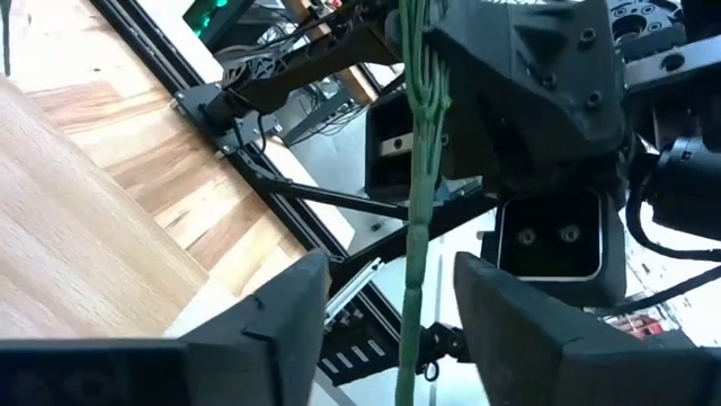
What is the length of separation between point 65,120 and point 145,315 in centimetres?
32.9

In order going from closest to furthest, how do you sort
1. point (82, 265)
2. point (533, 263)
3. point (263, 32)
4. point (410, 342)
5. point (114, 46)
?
point (410, 342)
point (533, 263)
point (82, 265)
point (114, 46)
point (263, 32)

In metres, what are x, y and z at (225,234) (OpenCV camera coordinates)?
(-0.209, 0.042, 0.556)

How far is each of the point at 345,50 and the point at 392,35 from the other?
1.189 feet

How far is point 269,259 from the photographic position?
0.60 meters

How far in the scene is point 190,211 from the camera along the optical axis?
52.5 centimetres

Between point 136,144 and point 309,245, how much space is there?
0.32 meters

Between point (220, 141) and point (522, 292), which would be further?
point (220, 141)

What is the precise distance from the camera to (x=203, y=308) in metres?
0.30

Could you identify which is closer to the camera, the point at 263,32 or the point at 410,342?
the point at 410,342

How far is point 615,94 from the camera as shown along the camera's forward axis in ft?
0.43

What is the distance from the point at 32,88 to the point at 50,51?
77 millimetres

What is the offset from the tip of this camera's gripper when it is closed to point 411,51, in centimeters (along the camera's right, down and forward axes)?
(0.5, -6.7, 0.3)

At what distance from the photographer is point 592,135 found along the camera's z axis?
0.437ft

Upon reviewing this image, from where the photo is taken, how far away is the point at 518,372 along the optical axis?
71 millimetres

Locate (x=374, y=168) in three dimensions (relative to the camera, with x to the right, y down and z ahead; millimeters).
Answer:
(7, -23, 224)

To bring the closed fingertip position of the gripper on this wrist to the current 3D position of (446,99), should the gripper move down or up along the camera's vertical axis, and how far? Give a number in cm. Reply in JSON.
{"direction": "up", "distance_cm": 5.3}

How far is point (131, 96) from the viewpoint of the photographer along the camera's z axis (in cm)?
54.0

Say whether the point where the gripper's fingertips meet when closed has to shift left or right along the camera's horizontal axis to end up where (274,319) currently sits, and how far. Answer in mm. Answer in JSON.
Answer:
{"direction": "left", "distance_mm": 26}

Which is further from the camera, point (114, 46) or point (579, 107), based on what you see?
point (114, 46)

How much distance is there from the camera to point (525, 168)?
16.2 cm

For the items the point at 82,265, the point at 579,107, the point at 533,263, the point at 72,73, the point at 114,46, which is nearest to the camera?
the point at 579,107

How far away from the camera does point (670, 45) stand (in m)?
0.14

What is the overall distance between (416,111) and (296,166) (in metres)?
0.71

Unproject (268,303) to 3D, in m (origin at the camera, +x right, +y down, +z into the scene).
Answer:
(-0.018, 0.019, 0.071)

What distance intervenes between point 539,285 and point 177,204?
1.609ft

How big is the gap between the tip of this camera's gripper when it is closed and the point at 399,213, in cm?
51.1
